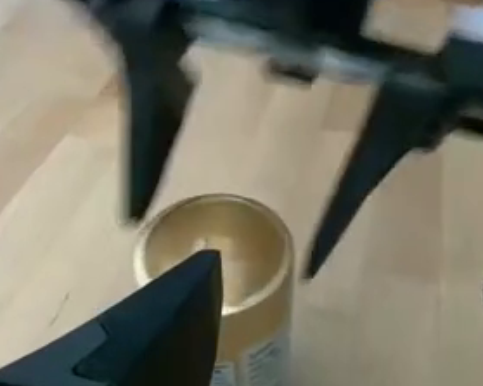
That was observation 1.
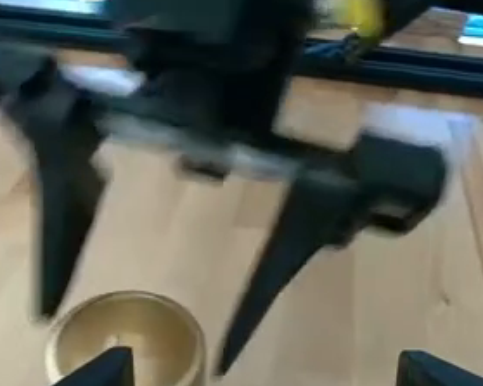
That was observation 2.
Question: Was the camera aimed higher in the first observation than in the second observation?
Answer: no

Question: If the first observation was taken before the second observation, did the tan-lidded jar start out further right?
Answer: yes

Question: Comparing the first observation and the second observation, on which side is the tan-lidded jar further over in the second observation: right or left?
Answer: left

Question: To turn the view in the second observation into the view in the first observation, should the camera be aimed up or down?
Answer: down

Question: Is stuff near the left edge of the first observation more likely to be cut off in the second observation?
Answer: yes

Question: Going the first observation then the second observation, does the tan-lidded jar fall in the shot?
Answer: yes

